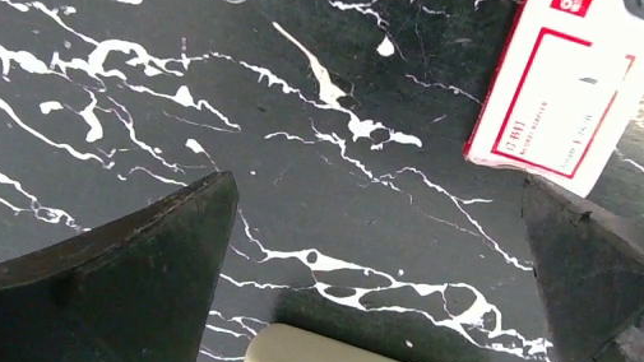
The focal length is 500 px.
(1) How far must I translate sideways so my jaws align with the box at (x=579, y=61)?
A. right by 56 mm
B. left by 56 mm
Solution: A
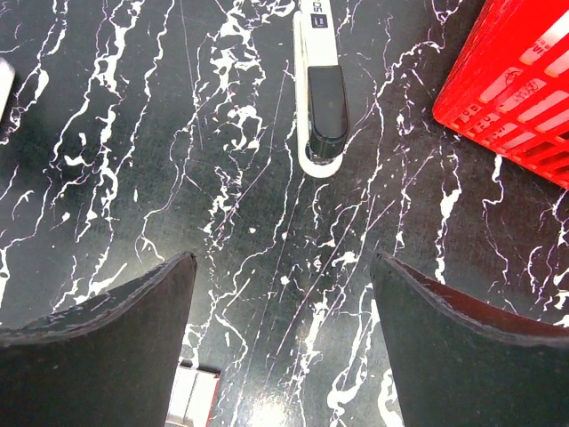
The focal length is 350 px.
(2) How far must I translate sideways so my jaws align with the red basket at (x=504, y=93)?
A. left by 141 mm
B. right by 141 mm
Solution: B
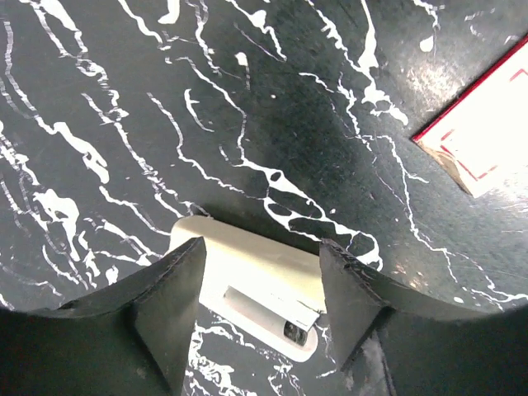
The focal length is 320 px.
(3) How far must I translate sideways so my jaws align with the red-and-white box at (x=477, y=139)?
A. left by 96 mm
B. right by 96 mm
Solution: B
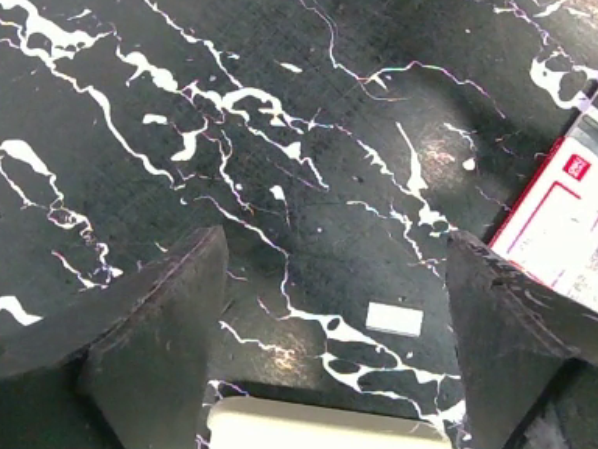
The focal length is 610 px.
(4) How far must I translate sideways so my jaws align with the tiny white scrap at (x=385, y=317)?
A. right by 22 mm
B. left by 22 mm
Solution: A
